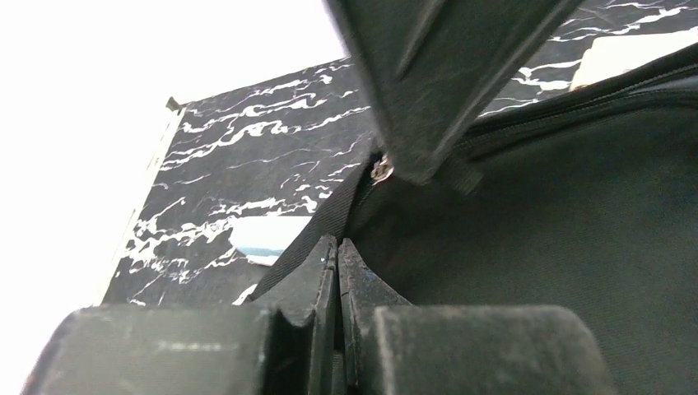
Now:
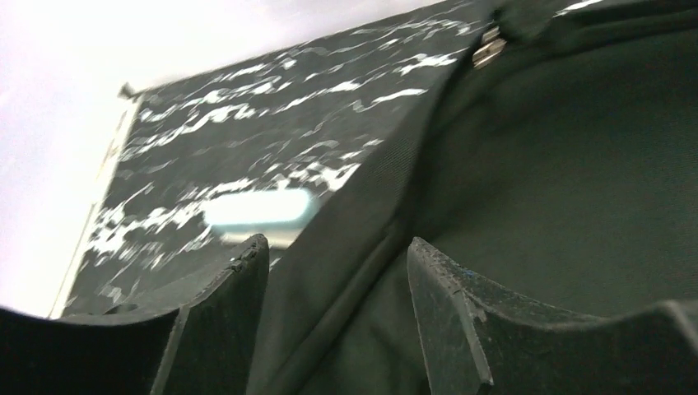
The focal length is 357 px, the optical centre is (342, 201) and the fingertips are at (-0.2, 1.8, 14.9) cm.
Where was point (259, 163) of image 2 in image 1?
[289, 182]
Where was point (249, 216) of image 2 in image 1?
[274, 240]
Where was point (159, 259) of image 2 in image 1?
[186, 273]
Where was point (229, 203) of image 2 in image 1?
[253, 224]
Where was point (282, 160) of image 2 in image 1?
[312, 181]
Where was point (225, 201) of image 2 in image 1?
[250, 220]
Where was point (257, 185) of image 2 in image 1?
[283, 206]
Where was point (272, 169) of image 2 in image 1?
[300, 189]
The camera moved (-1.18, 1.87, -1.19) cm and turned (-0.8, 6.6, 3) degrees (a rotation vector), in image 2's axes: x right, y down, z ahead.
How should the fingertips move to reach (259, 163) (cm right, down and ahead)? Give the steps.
Same point in image 1: (289, 182)
Lens distortion: small
With the camera's turn undone = (289, 182) rotated by (0.8, -6.6, -3) degrees = (245, 180)
Parallax in y = 180 − 163 = 17 px
Pixels from centre = 180 − 201 = -21 px
Depth = (focal length × move down − pixels from centre × move ahead) / parallax = (357 × 1.87 − (-21) × (-1.19)) / 17 = (667.59 − 24.99) / 17 = 642.6 / 17 = 37.8 cm
Right of the camera = (x − centre x) × depth / focal length = (259 − 342) × 37.8 / 357 = -8.8 cm
Down from the camera = (y − centre y) × depth / focal length = (163 − 201) × 37.8 / 357 = -4.0 cm
From the fingertips = (right, down, depth) − fingertips = (-8.8, -4.0, 37.8) − (-0.2, 1.8, 14.9) = (-8.6, -5.8, 22.9) cm
Between the fingers? no
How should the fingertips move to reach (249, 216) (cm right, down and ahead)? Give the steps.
Same point in image 1: (274, 240)
Lens distortion: small
With the camera's turn undone = (274, 240) rotated by (0.8, -6.6, -3) degrees = (232, 241)
Parallax in y = 241 − 216 = 25 px
Pixels from centre = 241 − 201 = 40 px
Depth = (focal length × move down − pixels from centre × move ahead) / parallax = (357 × 1.87 − 40 × (-1.19)) / 25 = (667.59 − (-47.6)) / 25 = 715.19 / 25 = 28.6 cm
Right of the camera = (x − centre x) × depth / focal length = (249 − 342) × 28.6 / 357 = -7.5 cm
Down from the camera = (y − centre y) × depth / focal length = (216 − 201) × 28.6 / 357 = 1.2 cm
From the fingertips = (right, down, depth) − fingertips = (-7.5, 1.2, 28.6) − (-0.2, 1.8, 14.9) = (-7.3, -0.6, 13.7) cm
Between the fingers? no
